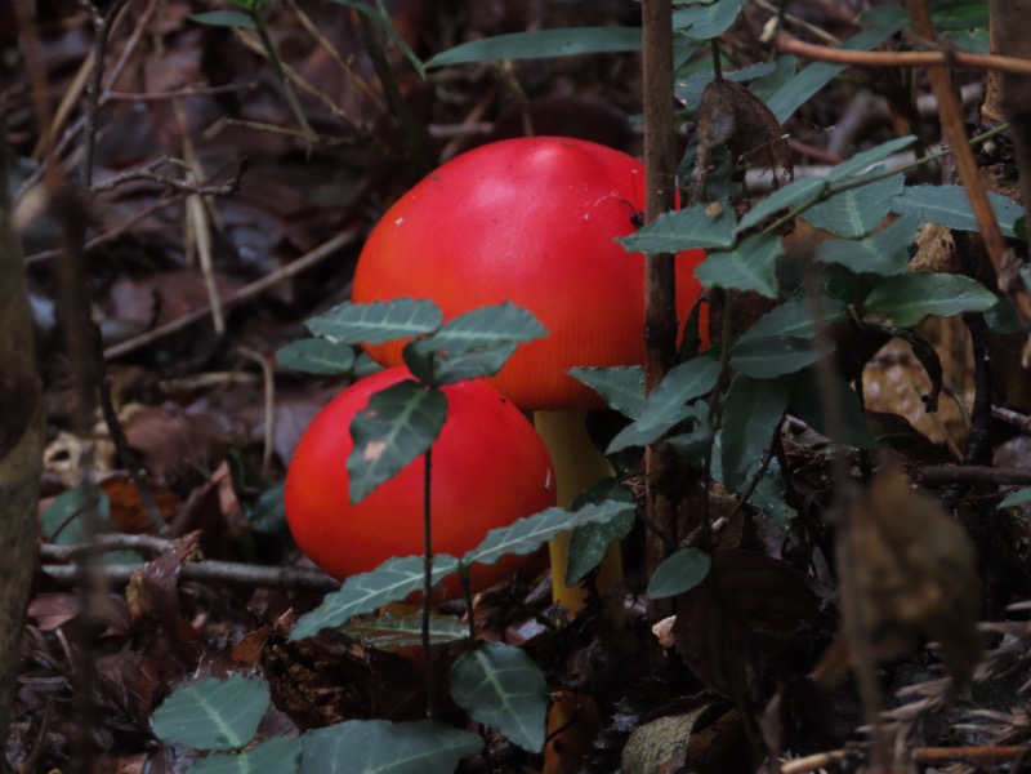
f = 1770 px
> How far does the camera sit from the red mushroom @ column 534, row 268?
Roughly 18.7 inches
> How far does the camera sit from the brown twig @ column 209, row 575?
Roughly 21.9 inches
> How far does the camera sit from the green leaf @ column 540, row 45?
Roughly 22.2 inches
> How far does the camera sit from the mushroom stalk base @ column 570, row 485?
Roughly 21.0 inches
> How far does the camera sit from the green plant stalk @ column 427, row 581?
Roughly 15.4 inches
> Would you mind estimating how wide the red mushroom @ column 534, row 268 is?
Roughly 3.7 inches
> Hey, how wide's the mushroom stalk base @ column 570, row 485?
Roughly 0.7 inches
